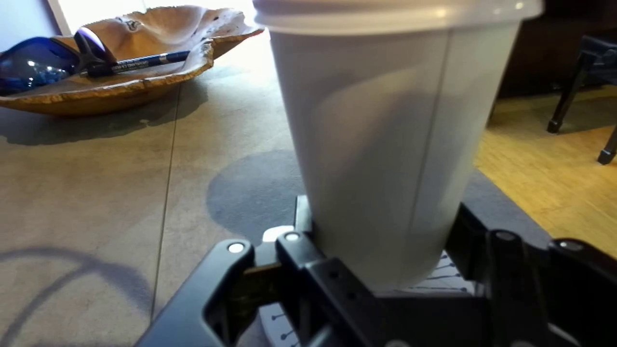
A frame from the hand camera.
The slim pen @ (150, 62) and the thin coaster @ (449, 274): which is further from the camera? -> the slim pen
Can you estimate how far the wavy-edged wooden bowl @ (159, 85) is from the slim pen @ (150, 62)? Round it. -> 15 cm
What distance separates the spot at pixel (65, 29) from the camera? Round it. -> 72 cm
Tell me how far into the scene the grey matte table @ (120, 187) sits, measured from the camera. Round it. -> 25 cm
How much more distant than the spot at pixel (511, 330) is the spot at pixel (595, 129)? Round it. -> 162 cm
